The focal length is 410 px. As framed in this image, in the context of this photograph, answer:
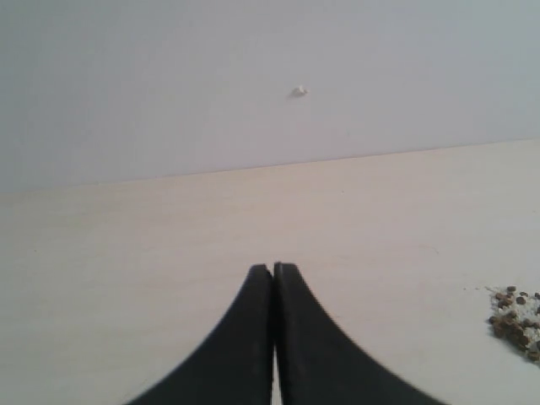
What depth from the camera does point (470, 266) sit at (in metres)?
0.453

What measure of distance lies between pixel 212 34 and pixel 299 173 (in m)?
0.256

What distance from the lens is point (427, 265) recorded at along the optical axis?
18.06 inches

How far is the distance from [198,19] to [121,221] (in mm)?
307

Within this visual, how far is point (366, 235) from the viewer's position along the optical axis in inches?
20.32

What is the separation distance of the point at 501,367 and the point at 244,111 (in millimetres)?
484

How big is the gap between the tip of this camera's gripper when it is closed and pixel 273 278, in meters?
0.017

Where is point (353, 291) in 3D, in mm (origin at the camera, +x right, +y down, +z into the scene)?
(88, 111, 428)

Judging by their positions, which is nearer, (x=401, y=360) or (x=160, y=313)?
(x=401, y=360)

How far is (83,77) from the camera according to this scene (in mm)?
620

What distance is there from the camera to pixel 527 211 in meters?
0.544

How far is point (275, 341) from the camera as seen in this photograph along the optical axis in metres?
0.100

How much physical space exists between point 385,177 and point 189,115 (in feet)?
1.075

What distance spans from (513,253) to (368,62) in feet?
1.142

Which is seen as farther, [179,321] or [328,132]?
[328,132]

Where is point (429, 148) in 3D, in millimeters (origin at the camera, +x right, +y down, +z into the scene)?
(286, -62, 745)

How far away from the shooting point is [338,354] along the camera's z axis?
0.072m

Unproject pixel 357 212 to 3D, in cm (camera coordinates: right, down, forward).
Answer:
(12.2, 3.9, 57.0)

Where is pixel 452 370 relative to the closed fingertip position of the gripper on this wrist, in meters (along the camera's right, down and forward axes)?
(0.146, 0.119, 0.218)

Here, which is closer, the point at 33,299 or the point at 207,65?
the point at 33,299

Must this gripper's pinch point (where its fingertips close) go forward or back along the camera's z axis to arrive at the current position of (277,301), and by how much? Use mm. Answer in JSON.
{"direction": "back", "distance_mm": 25}

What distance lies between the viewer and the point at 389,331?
1.243 ft

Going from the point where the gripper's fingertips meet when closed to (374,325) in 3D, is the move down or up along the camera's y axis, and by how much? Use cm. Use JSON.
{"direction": "down", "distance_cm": 9.9}

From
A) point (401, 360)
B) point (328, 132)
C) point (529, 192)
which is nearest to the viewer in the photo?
point (401, 360)

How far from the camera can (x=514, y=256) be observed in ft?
1.517

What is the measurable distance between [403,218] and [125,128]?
444 mm

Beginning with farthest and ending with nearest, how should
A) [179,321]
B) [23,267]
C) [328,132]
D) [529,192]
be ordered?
[328,132] → [529,192] → [23,267] → [179,321]
